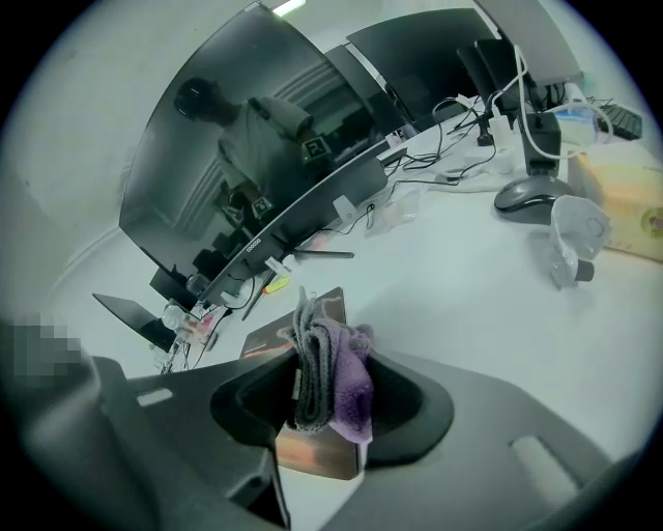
the depth at point x=345, y=227?
Roughly 337 mm
The cloth at pixel x=330, y=380 or point x=459, y=206, farther from camera?
Point x=459, y=206
Give me the depth of point x=398, y=234.
Roughly 208 mm
From where the camera sits, does point x=336, y=244 lie nearer than point x=392, y=306? Write 1 for yes and 0 for no.
0
If I'm looking through this camera, how far away is point x=350, y=355?
Roughly 92 mm
